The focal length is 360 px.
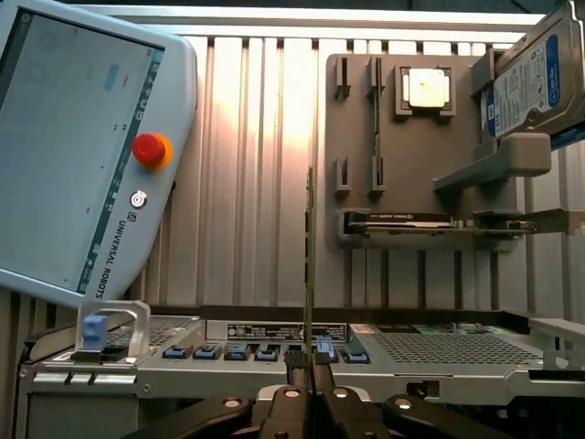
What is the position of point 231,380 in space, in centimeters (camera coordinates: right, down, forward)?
(-3.6, 9.4, 21.5)

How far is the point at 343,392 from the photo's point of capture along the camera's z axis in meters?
0.11

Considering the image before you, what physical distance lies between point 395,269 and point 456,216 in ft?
0.29

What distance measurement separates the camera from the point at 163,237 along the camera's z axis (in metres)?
0.39

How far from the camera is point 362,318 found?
36.8cm

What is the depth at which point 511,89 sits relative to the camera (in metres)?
0.34

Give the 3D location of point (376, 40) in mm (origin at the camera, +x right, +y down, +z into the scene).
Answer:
(97, -211, 412)

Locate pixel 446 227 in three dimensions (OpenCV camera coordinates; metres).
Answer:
(0.134, 0.003, 0.311)

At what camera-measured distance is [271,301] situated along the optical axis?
0.38 metres

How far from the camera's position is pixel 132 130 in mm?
364

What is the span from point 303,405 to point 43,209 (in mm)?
376

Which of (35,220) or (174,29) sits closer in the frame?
(35,220)

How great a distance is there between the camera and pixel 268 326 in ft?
1.21

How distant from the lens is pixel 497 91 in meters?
0.36

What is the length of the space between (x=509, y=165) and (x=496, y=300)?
19.4 centimetres

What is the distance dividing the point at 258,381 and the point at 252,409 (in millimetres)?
124

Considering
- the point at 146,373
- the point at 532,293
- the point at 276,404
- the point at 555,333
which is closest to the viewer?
the point at 276,404

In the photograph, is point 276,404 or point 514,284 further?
point 514,284

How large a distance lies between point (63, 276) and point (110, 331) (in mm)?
111

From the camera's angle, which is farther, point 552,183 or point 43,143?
point 552,183

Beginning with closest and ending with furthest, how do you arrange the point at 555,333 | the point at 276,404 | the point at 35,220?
the point at 276,404
the point at 555,333
the point at 35,220

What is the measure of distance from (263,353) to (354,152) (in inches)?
9.29

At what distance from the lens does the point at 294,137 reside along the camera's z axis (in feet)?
1.31
